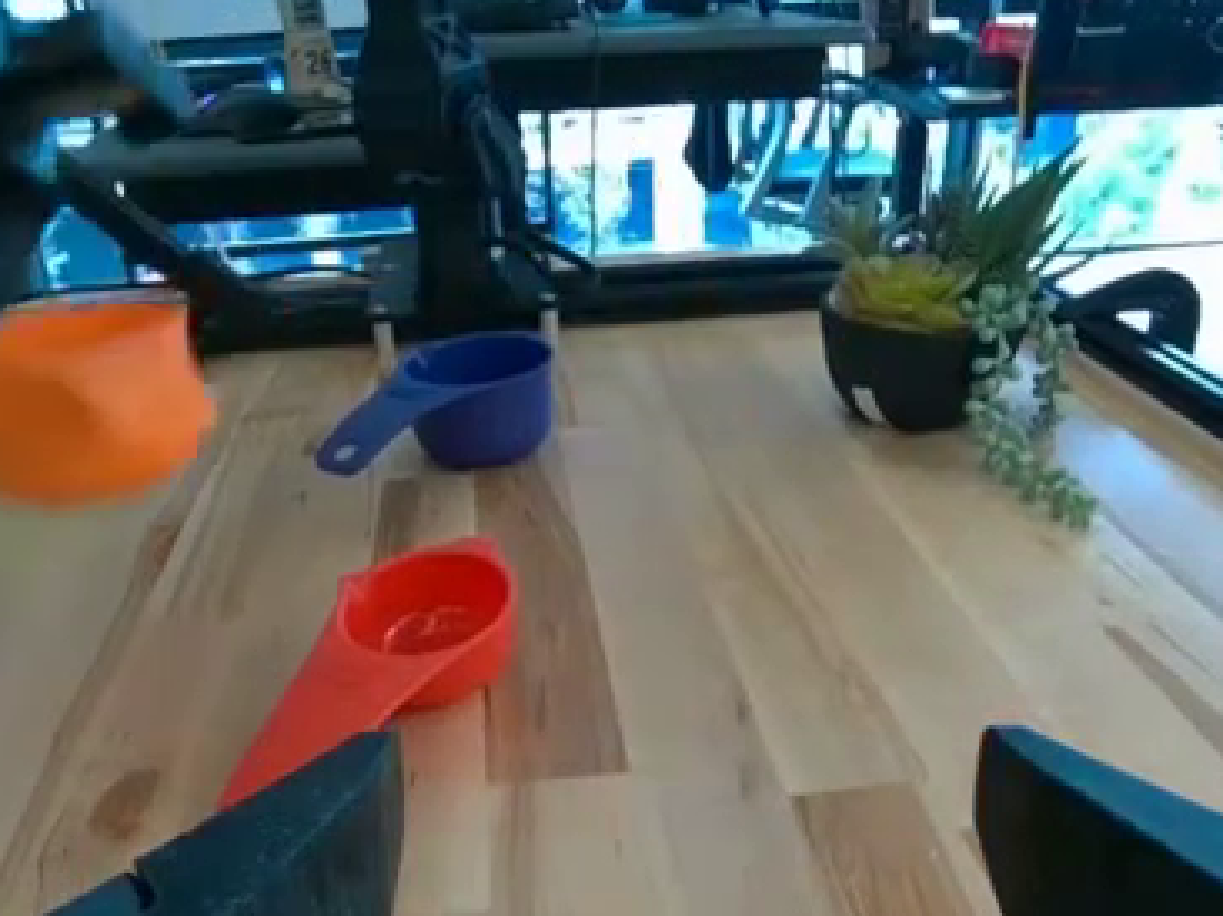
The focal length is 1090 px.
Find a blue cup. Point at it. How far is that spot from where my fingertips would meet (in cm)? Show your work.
Where the fingertips would meet: at (703, 774), depth ≈ 10.9 cm
Blue cup: at (469, 396), depth ≈ 49.9 cm
Ahead = object depth - fingertip depth = 49.9 - 10.9 = 39.0 cm
Right of the fingertips ≈ -7.0 cm
Down from the fingertips ≈ -10.7 cm
Total distance = √(ahead² + right² + down²) = √(39.0² + (-7.0)² + (-10.7)²) = 41.0 cm
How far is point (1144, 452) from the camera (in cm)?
51.7
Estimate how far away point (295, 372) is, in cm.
67.1
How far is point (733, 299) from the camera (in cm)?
73.5
